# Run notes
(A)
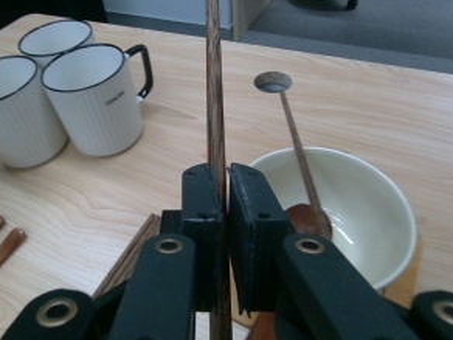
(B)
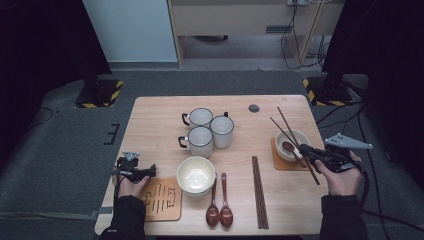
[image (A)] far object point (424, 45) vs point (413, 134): Point (424, 45).
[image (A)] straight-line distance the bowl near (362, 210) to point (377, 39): 161 cm.
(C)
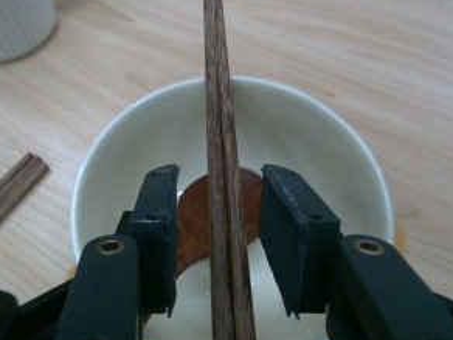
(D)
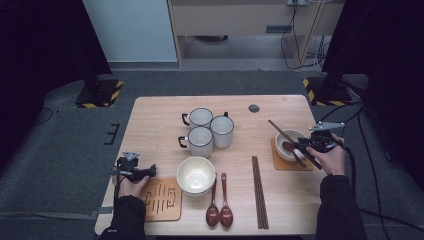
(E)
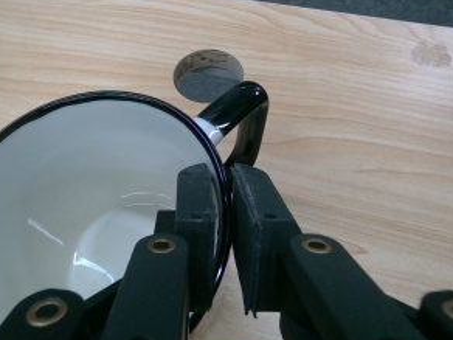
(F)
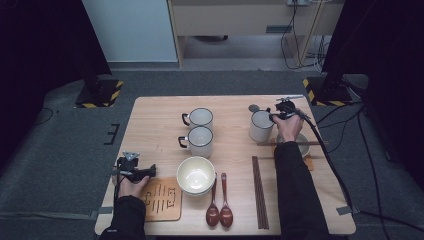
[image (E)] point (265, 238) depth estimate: 7 cm.
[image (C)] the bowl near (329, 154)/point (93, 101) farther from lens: Point (93, 101).
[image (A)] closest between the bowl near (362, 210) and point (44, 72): The bowl near (362, 210).
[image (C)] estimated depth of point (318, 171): 17 cm.
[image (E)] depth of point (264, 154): 21 cm.
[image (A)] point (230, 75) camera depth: 47 cm.
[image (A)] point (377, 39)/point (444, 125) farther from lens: Point (377, 39).
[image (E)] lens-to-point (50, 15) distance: 27 cm.
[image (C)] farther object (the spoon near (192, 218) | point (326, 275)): The spoon near (192, 218).
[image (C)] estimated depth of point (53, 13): 27 cm.
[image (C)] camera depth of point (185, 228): 14 cm.
